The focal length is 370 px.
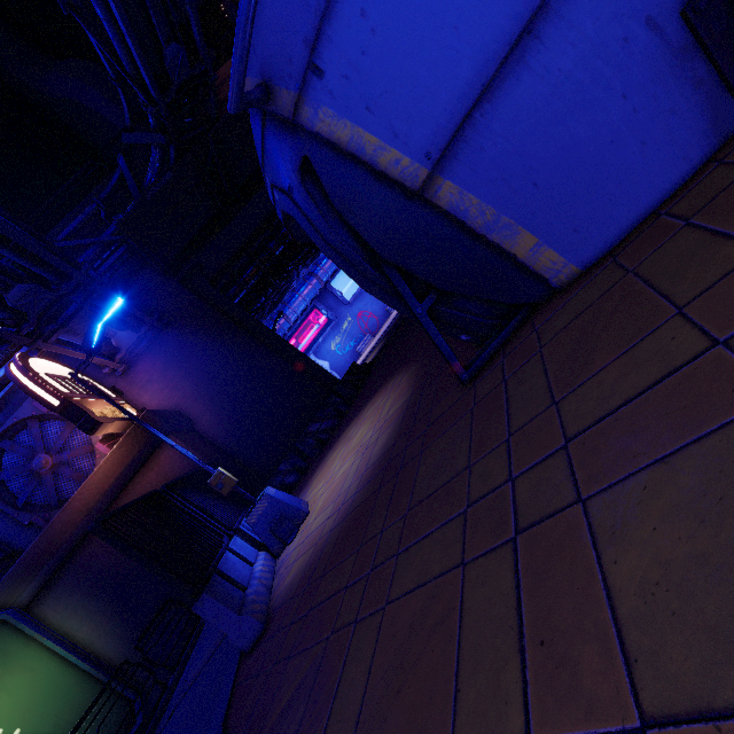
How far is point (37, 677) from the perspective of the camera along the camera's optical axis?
10844 mm

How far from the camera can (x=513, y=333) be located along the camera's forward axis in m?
4.18

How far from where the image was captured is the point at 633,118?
270 centimetres

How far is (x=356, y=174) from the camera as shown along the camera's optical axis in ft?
11.8

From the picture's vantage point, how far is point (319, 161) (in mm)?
3809

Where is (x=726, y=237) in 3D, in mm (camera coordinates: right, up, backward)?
(2109, 757, -2152)

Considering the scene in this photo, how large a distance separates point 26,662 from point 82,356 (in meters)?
9.21

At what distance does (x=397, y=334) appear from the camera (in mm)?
17203

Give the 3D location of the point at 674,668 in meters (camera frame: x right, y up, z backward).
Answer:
(0.95, -0.93, -1.13)

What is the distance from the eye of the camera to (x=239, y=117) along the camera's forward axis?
46.4ft

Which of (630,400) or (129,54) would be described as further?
(129,54)

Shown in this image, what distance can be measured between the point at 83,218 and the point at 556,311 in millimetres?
17529

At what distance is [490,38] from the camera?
2.62m

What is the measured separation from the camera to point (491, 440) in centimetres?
302

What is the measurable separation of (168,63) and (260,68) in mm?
10433

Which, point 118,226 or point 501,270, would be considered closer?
point 501,270

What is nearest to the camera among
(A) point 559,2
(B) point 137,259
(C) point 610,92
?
(A) point 559,2

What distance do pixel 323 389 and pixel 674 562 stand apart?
52.6ft

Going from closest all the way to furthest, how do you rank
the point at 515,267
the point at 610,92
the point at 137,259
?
1. the point at 610,92
2. the point at 515,267
3. the point at 137,259

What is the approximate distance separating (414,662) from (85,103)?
90.5 ft

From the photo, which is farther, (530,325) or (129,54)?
(129,54)

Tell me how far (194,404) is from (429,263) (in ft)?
48.7

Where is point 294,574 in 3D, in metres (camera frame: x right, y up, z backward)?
(-1.13, -3.22, -5.70)
